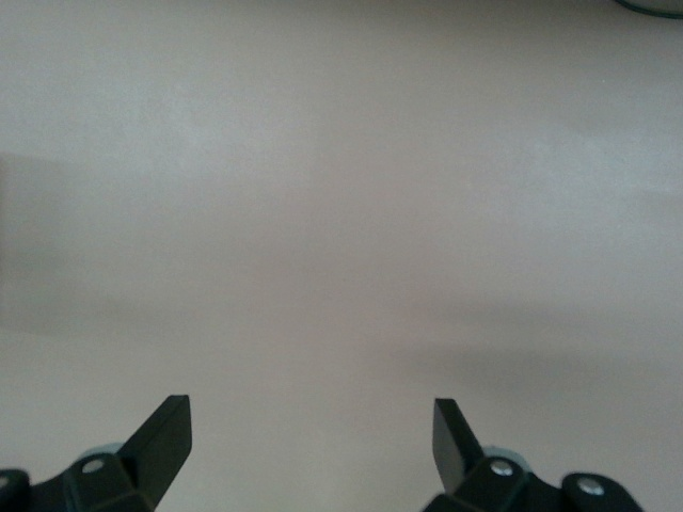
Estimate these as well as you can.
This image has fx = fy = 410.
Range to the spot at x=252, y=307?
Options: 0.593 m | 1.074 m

0.593 m

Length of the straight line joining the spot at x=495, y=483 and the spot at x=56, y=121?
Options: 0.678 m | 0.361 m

0.678 m

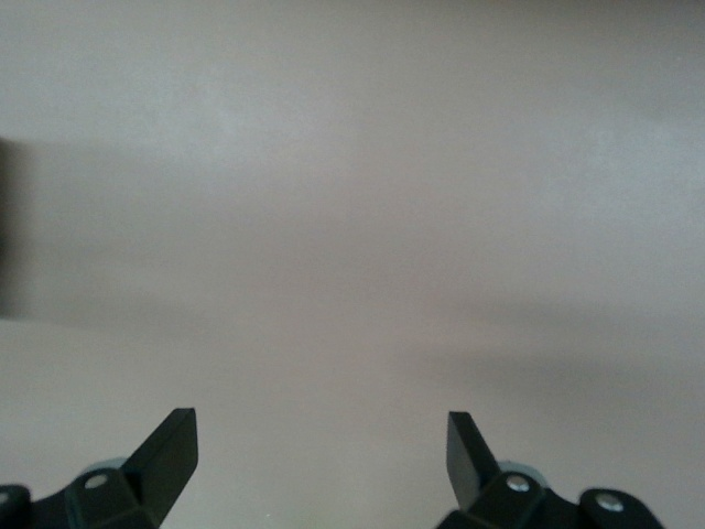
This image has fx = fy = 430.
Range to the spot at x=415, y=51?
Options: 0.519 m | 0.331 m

0.519 m

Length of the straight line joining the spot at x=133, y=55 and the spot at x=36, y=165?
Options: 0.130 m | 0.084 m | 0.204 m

0.204 m

